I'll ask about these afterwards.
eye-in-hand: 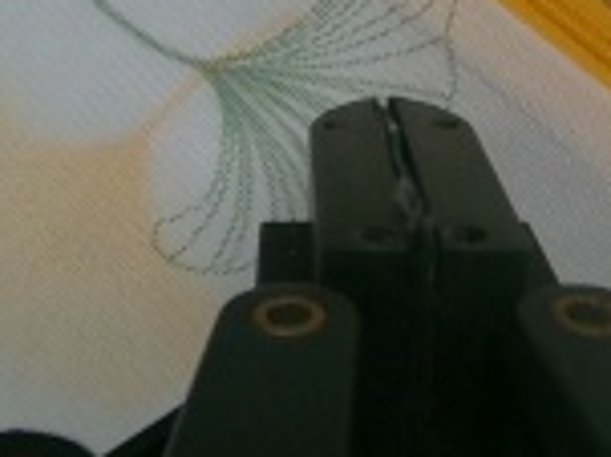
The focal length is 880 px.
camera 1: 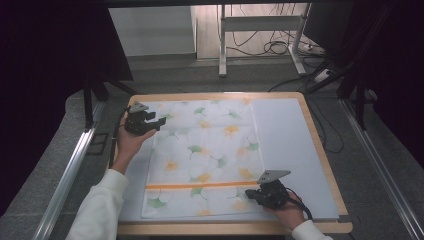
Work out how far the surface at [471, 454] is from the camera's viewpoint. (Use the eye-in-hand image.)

7.7 centimetres

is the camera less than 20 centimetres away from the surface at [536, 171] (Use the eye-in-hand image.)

yep

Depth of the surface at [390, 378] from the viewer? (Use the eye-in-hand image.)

7.6 centimetres

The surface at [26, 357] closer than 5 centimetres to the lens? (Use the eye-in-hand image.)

nope

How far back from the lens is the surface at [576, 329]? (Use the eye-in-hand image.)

6.7 centimetres

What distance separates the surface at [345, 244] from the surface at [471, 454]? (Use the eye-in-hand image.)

2.1 centimetres

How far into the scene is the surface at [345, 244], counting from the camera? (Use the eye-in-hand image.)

7.5 centimetres

